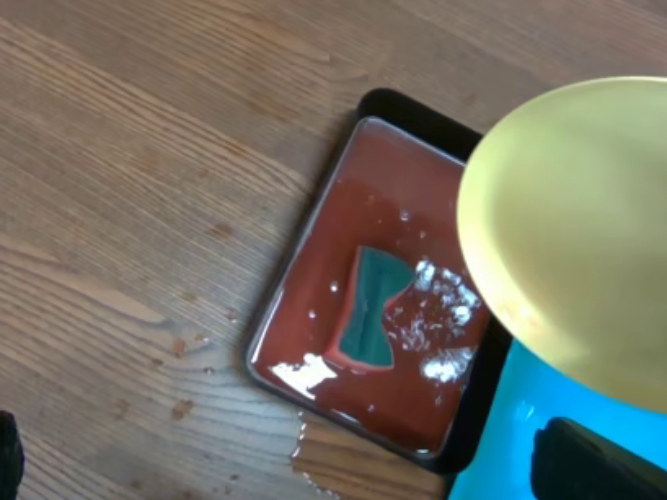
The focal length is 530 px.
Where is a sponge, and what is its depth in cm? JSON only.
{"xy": [359, 350], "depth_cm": 39.9}
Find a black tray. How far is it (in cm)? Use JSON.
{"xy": [387, 106], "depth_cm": 45.9}
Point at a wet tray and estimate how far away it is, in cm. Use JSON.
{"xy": [398, 383], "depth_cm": 42.2}
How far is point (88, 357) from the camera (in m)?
0.396
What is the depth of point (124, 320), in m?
0.406
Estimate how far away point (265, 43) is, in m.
0.484
